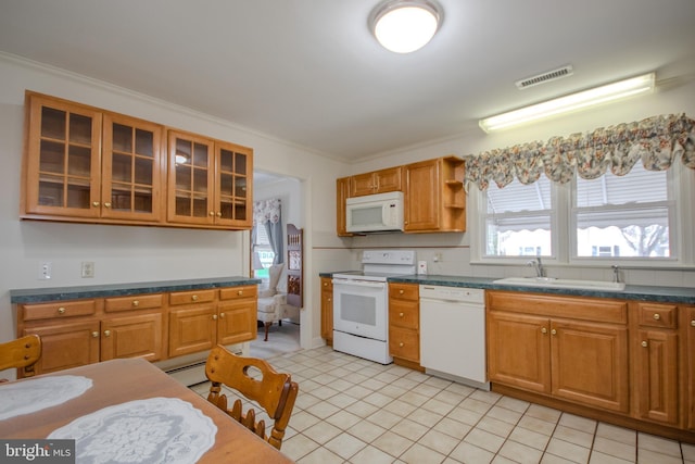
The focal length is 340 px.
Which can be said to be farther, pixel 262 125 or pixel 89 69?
pixel 262 125

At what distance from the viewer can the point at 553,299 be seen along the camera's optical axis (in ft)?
8.32

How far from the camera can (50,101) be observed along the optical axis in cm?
221

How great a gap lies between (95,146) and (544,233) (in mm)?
3802

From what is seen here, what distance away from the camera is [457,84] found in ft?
8.57

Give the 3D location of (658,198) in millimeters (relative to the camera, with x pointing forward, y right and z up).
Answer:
(2658, 2462, 266)

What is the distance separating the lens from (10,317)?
222 centimetres

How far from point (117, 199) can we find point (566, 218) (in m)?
3.73

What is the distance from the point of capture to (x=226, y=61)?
2311mm

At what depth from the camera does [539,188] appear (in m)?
3.23

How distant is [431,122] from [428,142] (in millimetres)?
608

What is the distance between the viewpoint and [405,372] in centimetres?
337

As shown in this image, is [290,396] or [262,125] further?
[262,125]

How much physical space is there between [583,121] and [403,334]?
2.56 m

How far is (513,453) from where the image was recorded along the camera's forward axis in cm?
201

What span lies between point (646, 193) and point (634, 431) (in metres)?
1.77

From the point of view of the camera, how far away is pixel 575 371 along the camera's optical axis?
96.0 inches

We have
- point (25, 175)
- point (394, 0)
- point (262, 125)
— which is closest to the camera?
point (394, 0)

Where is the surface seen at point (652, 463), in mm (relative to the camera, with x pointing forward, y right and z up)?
(1903, 1726, -1310)

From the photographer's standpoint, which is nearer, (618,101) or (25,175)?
(25,175)

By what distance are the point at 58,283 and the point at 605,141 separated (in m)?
4.33

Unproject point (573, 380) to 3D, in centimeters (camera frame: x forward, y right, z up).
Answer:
(244, 165, -108)

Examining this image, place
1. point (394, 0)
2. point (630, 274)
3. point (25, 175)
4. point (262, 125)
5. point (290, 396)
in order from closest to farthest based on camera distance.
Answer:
point (290, 396) < point (394, 0) < point (25, 175) < point (630, 274) < point (262, 125)
